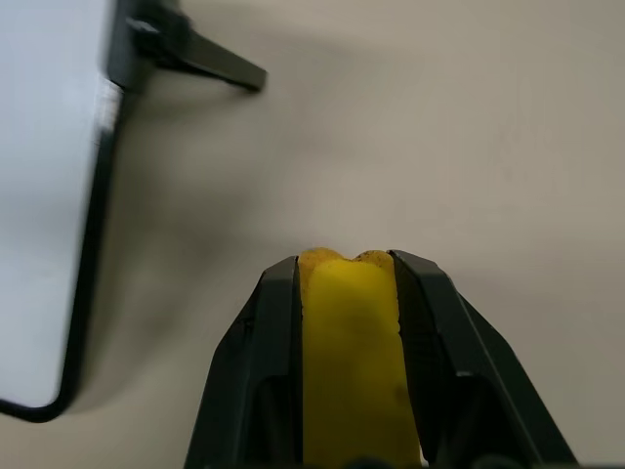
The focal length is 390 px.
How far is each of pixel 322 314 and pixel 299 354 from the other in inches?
0.82

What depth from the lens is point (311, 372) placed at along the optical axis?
0.082m

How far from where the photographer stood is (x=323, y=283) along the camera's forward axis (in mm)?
92

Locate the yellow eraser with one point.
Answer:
(351, 361)

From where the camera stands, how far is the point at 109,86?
0.310ft

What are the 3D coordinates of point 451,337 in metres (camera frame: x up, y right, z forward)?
(-0.017, 0.024, 0.065)

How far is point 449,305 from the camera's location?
0.232 feet

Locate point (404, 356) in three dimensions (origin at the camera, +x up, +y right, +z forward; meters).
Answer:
(-0.026, 0.021, 0.083)

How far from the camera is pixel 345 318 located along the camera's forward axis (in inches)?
3.47

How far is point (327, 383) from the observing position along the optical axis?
0.082 meters

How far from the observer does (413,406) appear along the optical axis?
0.077 m

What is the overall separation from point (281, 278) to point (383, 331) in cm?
2.6

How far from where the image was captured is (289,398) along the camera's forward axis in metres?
0.061

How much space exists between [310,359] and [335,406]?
1.1 cm
